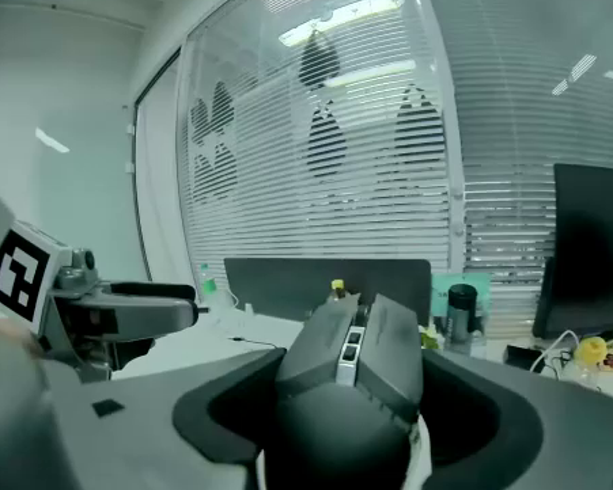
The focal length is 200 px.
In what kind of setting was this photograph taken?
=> An indoor office or workspace
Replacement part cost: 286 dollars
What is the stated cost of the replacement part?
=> 286 dollars
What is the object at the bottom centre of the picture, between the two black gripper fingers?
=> It is a dark computer mouse.
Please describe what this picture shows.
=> The picture shows a dark computer mouse held between gripper fingers in an office-like room, with another robotic gripper to the left, cluttered desks, and glass panels with blinds in the background.
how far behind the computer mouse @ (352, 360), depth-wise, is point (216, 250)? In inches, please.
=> 36.5 in
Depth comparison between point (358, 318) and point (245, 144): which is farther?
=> point (245, 144)
